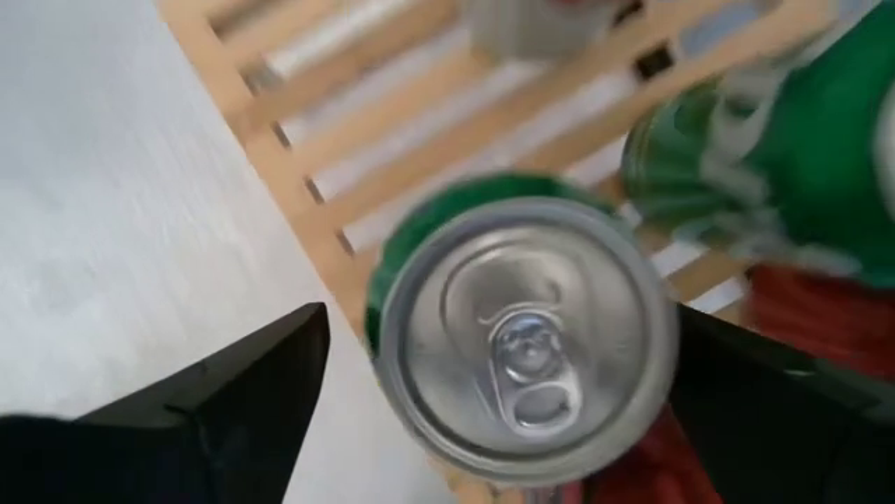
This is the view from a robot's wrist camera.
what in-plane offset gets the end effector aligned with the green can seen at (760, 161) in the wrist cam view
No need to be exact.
right: 0.07 meters, up: 0.04 meters

